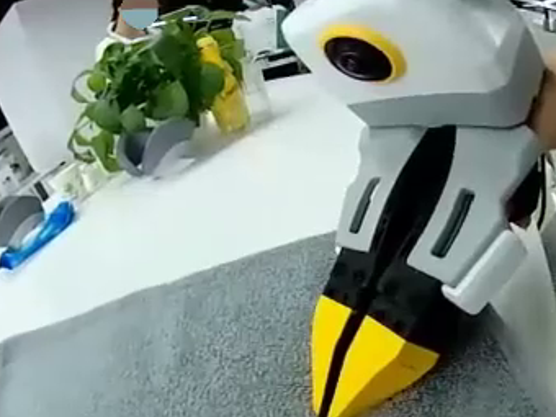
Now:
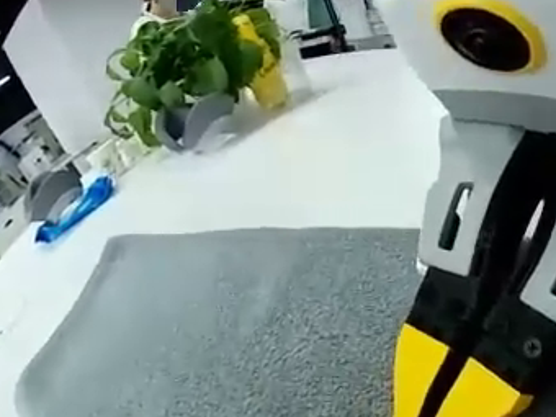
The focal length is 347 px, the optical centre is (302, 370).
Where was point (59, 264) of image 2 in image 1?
[20, 292]
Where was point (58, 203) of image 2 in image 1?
[20, 229]
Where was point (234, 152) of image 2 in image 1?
[193, 177]
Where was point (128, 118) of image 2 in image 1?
[91, 142]
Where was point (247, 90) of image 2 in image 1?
[208, 114]
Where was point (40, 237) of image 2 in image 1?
[2, 264]
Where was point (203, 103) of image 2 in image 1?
[163, 128]
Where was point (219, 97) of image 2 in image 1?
[180, 121]
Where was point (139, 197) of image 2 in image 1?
[100, 223]
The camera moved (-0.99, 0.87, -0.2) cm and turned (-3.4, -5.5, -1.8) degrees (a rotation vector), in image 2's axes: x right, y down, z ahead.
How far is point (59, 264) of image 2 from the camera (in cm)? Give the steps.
Match in image 1: (20, 292)
Lens distortion: too large to triangulate
Depth by eye ≈ 37.8 cm
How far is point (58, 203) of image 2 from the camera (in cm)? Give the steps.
Match in image 1: (20, 229)
Lens distortion: too large to triangulate
Depth by eye ≈ 43.0 cm
